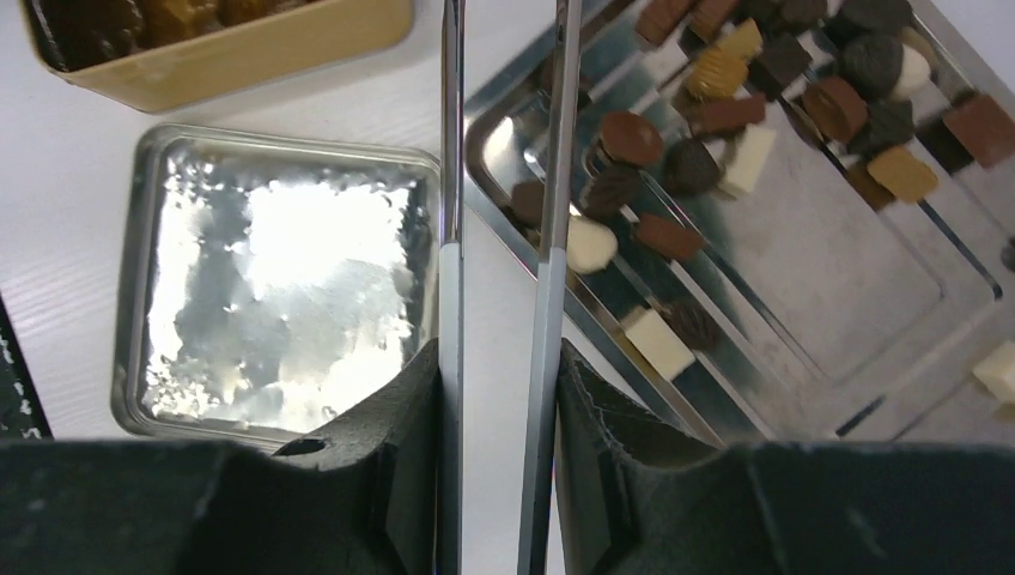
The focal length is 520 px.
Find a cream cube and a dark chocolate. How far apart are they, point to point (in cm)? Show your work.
Cream cube: pixel (995, 370), depth ≈ 28.3 cm
Dark chocolate: pixel (871, 54), depth ≈ 26.9 cm
Offset in the image plane ≈ 18.5 cm
Depth offset = 28.3 - 26.9 = 1.4 cm
Distance = sqrt(offset in the image plane^2 + depth offset^2) = sqrt(18.5^2 + 1.4^2) = 18.6 cm
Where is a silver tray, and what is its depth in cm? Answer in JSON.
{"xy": [857, 300], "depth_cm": 29.3}
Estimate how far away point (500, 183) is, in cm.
29.8
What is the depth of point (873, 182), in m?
0.289
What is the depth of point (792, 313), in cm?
29.4
